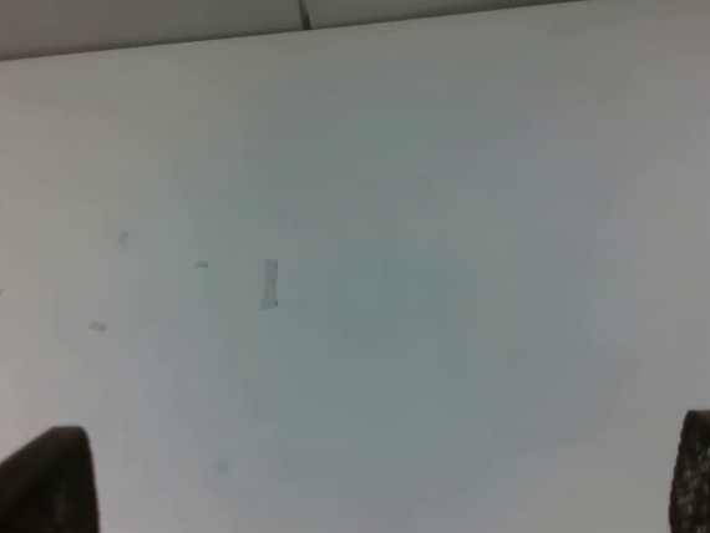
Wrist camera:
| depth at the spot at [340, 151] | 22.8 in |
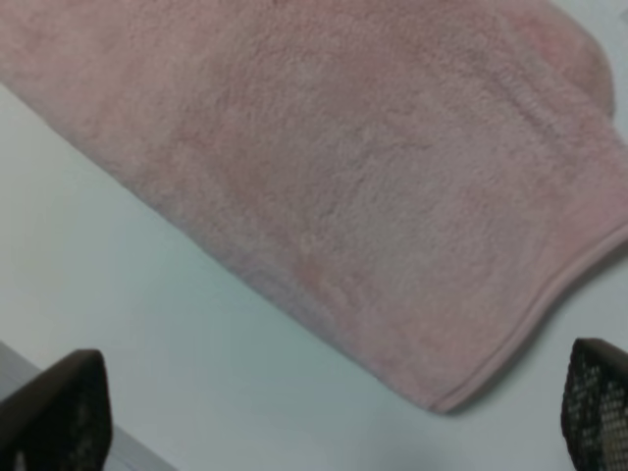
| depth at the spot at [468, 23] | 10.0 in |
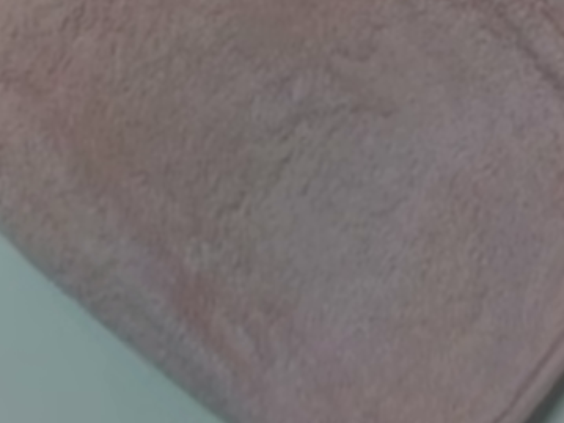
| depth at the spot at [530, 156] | 10.6 in |
